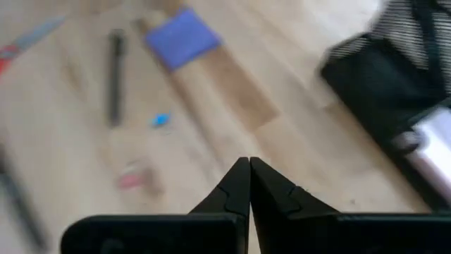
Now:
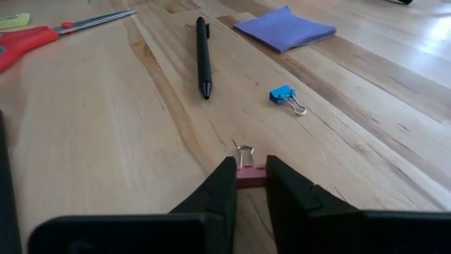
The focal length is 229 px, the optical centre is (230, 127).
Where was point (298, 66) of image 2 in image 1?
[182, 86]
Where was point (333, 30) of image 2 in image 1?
[219, 41]
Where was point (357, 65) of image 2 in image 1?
[223, 82]
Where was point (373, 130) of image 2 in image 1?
[207, 143]
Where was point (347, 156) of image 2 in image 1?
[185, 163]
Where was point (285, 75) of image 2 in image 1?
[170, 97]
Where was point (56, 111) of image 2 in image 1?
[26, 141]
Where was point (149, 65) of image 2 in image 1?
[80, 92]
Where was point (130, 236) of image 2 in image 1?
on the gripper
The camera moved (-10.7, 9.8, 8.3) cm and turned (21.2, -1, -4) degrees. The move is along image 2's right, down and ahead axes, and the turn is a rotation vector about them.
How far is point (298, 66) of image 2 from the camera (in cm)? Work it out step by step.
In image 1: (182, 86)
Lens distortion: small
Without the rotation = (182, 86) rotated by (-21.2, 1, 4) degrees = (186, 169)
Shift in x = 186 - 298 = -112 px
Pixels from centre = 186 - 230 = -44 px
Depth = (focal length * move right - pixels from centre * move ahead) / shift = (229 * (-10.7) - (-44) * 8.3) / (-112) = (-2450.3 - (-365.2)) / (-112) = -2085.1 / (-112) = 18.6 cm
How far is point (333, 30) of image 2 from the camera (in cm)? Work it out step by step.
In image 1: (219, 41)
Lens distortion: small
Without the rotation = (219, 41) rotated by (-21.2, 1, 4) degrees = (226, 129)
Shift in x = 226 - 333 = -107 px
Pixels from centre = 226 - 230 = -4 px
Depth = (focal length * move right - pixels from centre * move ahead) / shift = (229 * (-10.7) - (-4) * 8.3) / (-107) = (-2450.3 - (-33.2)) / (-107) = -2417.1 / (-107) = 22.6 cm
